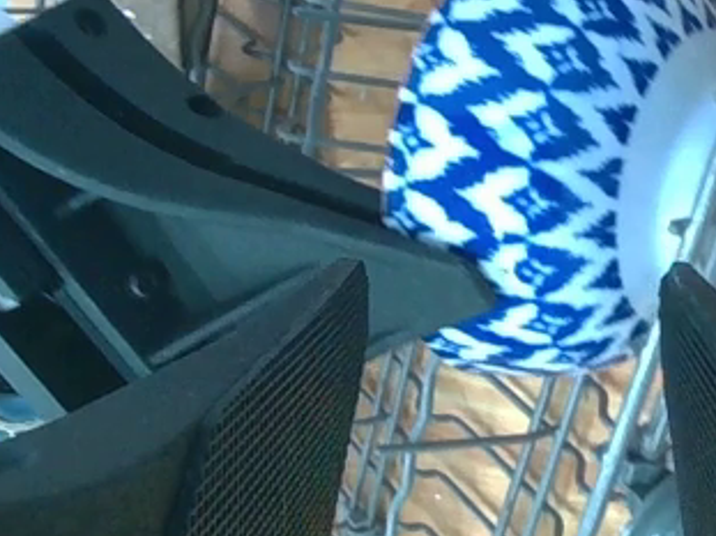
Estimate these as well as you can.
**Question:** Find the depth of pixel (288,369). Tell me briefly.
**Answer:** From where the picture was taken, pixel (288,369) is about 10.9 centimetres away.

**Question:** Tell me how far into the scene pixel (482,523) sits, measured from the camera. Tell me briefly.
**Answer:** From the viewpoint of this photo, pixel (482,523) is 41.3 centimetres away.

**Question:** Work out how far pixel (399,185) is from the camera's viewpoint. Tell me briefly.
**Answer:** The camera is separated from pixel (399,185) by 21.1 centimetres.

**Question:** Okay, pixel (394,256) versus pixel (390,475): which one's closer to the camera? Tell me briefly.
**Answer:** Of the two, pixel (394,256) and pixel (390,475), the one nearest the camera is pixel (394,256).

**Question:** camera to pixel (5,24) distance pls
Tell me briefly.
**Answer:** Seen from the camera, pixel (5,24) lies at a depth of 25.5 centimetres.

**Question:** distance from camera to pixel (523,192)? Tell me briefly.
**Answer:** From the viewpoint of this photo, pixel (523,192) is 19.7 centimetres away.

**Question:** How far apart, point to point, are pixel (482,523) and pixel (5,24)? Tell me briefly.
**Answer:** From pixel (482,523) to pixel (5,24) it is 26.4 centimetres.

